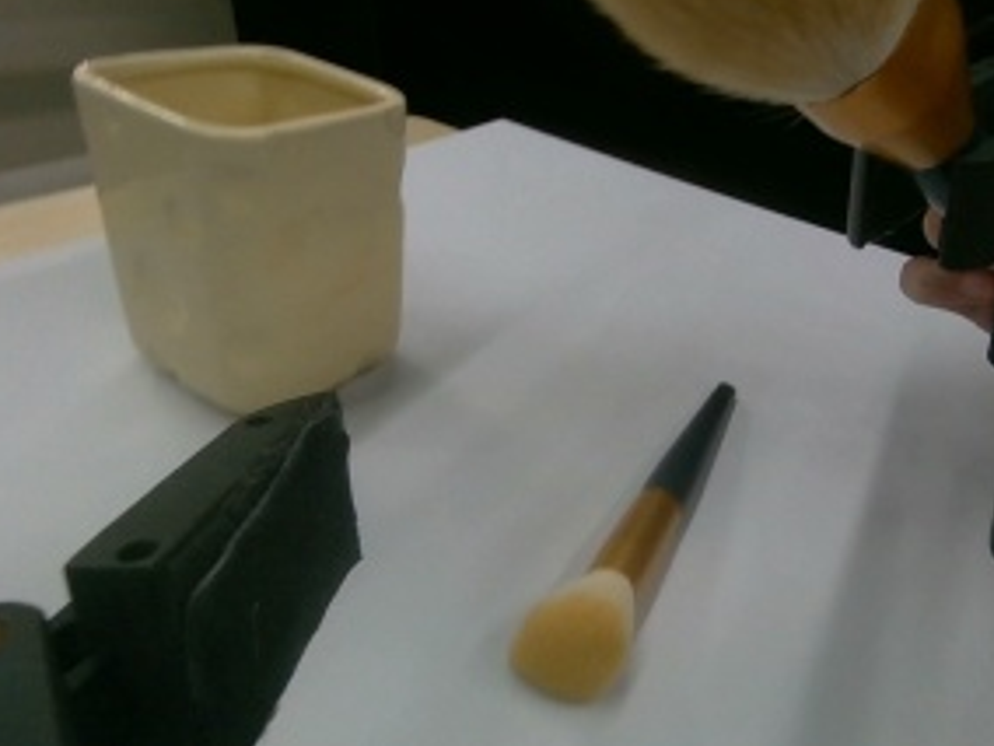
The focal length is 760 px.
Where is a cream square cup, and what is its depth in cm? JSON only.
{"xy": [243, 134], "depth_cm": 21.5}
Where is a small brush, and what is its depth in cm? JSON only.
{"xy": [572, 646], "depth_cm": 19.9}
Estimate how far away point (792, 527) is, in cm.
27.8
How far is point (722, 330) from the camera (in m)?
0.392
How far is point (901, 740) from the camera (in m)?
0.212
